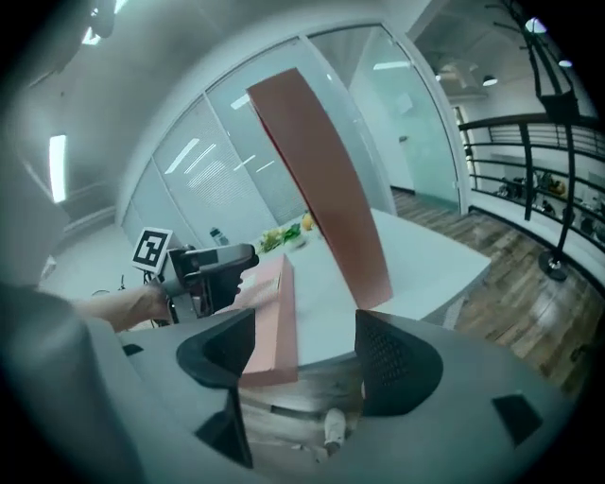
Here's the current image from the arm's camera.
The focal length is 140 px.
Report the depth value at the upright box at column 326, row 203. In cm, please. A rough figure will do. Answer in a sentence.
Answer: From the lens, the upright box at column 326, row 203 is about 14 cm away.
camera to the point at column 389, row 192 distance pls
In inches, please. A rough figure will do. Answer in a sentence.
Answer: The distance between the lens and the point at column 389, row 192 is 46 in.
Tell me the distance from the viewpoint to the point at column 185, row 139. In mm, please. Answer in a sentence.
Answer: Seen from the camera, the point at column 185, row 139 lies at a depth of 1109 mm.
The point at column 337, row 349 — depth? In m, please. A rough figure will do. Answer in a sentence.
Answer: Along the camera's viewing axis, the point at column 337, row 349 is 0.17 m out.
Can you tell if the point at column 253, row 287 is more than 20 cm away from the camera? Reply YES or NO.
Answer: YES.
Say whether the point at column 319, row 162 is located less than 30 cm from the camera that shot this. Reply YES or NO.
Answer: YES.
